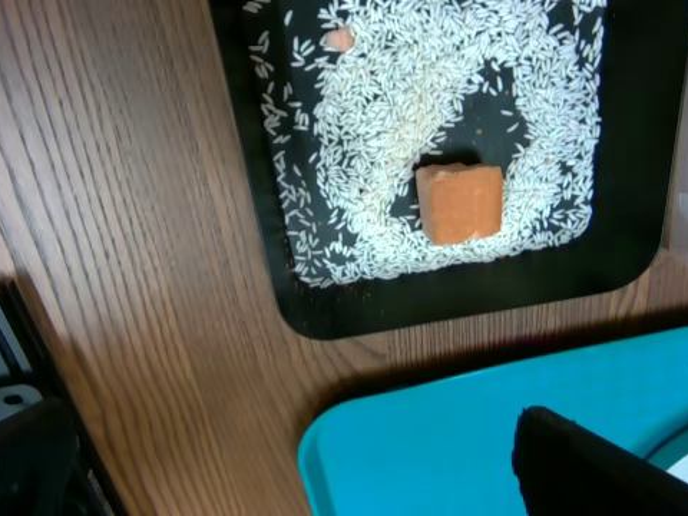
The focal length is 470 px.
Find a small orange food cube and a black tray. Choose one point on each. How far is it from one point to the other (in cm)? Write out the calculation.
Small orange food cube: pixel (460, 191), depth: about 22.2 cm
Black tray: pixel (585, 267), depth: about 26.3 cm
Difference across the image: about 9.3 cm
Depth difference = 26.3 - 22.2 = 4.1 cm
Distance = sqrt(difference across the image^2 + depth difference^2) = sqrt(9.3^2 + 4.1^2) = 10.2 cm
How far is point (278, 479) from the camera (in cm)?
33.1
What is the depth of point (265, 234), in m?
0.246
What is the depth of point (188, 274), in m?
0.262
